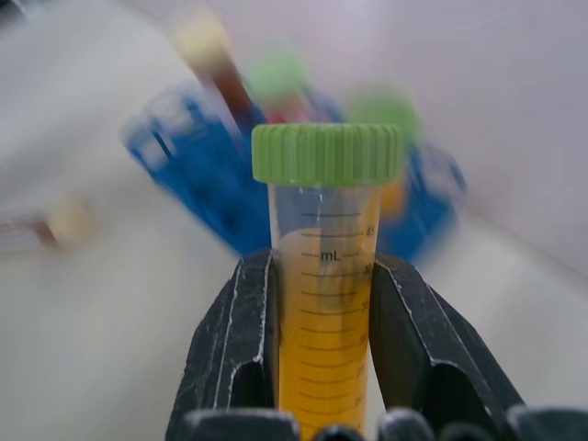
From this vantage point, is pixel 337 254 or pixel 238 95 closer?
pixel 337 254

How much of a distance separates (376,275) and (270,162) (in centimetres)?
3.8

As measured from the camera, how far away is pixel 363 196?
0.270 ft

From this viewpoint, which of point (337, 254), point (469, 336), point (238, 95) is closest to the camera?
point (469, 336)

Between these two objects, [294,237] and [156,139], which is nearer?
[294,237]

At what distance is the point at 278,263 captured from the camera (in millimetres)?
90

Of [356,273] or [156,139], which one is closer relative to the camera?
[356,273]

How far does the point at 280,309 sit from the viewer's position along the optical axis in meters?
0.092

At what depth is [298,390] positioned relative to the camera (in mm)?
95

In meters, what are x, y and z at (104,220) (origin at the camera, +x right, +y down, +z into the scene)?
(-0.168, 0.001, 0.327)

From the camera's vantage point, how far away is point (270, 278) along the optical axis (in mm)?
82

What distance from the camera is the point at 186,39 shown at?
22.4 cm

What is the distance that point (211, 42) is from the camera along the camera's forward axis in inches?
8.82

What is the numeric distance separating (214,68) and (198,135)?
0.285 feet

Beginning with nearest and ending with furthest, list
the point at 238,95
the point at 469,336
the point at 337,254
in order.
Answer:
1. the point at 469,336
2. the point at 337,254
3. the point at 238,95

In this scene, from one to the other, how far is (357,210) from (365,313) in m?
0.027

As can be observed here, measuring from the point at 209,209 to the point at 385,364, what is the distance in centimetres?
20.5

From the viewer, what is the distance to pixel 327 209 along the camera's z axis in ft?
0.265

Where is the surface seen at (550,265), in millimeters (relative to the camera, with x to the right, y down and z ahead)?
(175, 31, 242)

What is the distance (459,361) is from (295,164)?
1.89 inches

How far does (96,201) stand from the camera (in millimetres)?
340

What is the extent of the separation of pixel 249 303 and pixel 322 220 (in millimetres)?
25

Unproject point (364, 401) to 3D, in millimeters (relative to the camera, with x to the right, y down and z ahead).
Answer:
(21, 52, 103)
